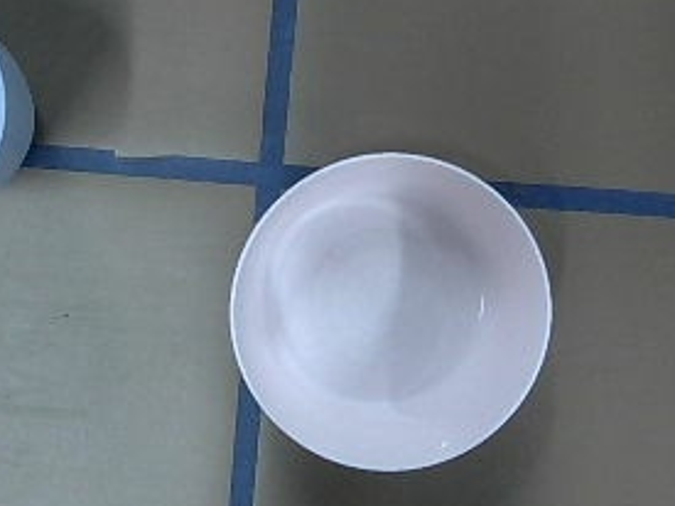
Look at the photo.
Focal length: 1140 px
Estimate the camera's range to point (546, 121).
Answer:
approximately 46.7 centimeters
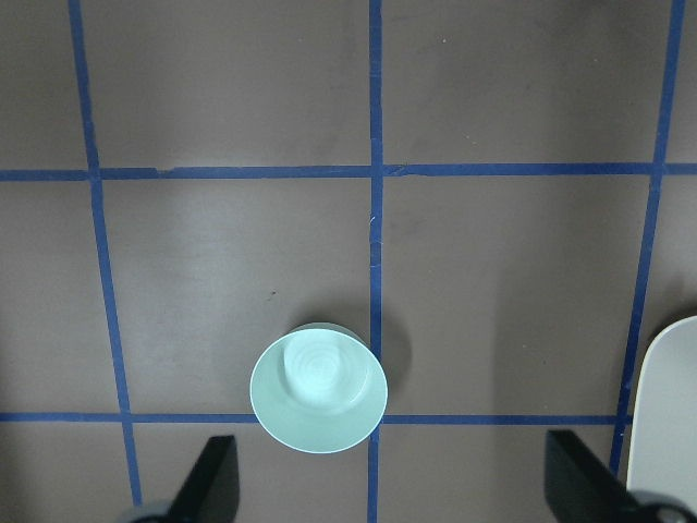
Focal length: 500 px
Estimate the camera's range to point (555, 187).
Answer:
approximately 43.0 centimeters
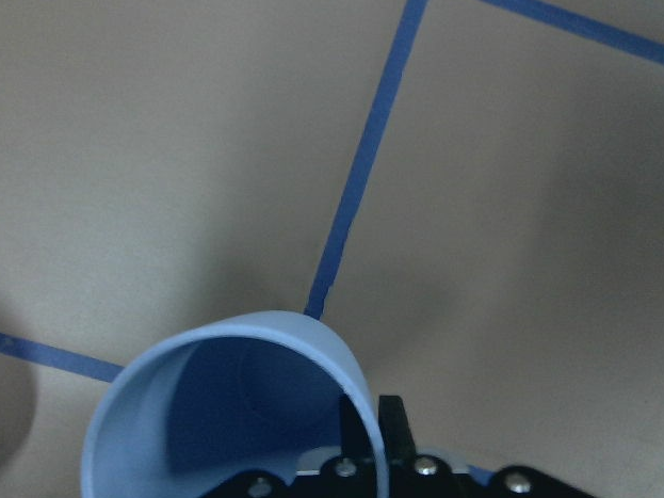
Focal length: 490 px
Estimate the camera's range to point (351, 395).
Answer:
approximately 12.9 centimeters
